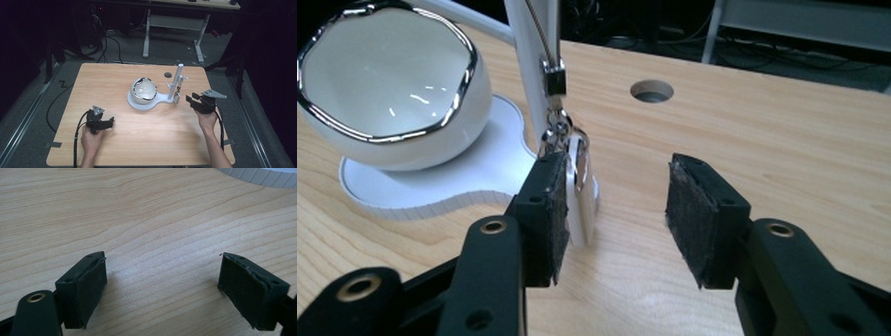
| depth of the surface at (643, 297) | 19.1 cm |
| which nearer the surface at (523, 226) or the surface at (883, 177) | The surface at (523, 226) |
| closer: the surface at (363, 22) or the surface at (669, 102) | The surface at (363, 22) |
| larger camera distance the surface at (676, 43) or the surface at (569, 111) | The surface at (676, 43) |
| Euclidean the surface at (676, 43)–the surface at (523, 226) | 194.7 cm |
